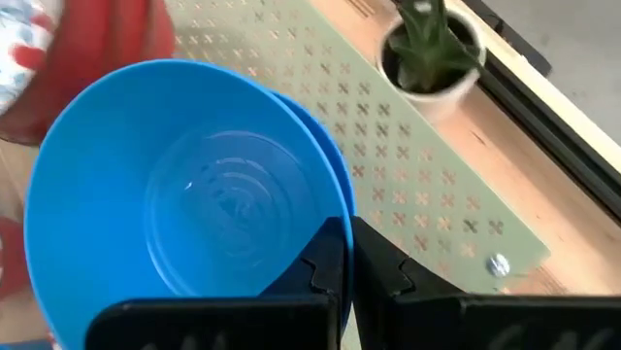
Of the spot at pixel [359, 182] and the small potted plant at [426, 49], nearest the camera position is the spot at pixel [359, 182].
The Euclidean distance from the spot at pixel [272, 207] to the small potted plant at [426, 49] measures 0.166 meters.
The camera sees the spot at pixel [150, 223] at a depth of 0.143 meters.
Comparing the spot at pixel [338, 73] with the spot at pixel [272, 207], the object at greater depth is the spot at pixel [338, 73].
